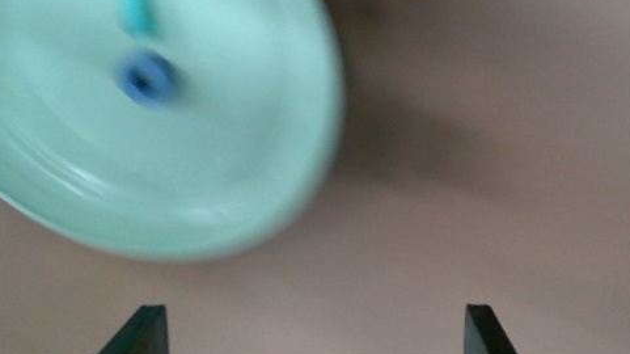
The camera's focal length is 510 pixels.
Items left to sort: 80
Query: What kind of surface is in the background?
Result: A plain beige-brown surface
Query: What is the current distance between the fingertips and the green plate @ (32,144) in cm?
Result: about 18.3 centimeters
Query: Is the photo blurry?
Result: Yes, it is blurry.
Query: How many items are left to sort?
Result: There are 80 items left to sort.
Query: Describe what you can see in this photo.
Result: A pale green plate, partly out of view at the upper left, holds a small blue ring-shaped object and a teal object at the top edge. The rest of the view is a plain surface with a soft shadow beside the plate. Two dark gripper tips show at the bottom edge.
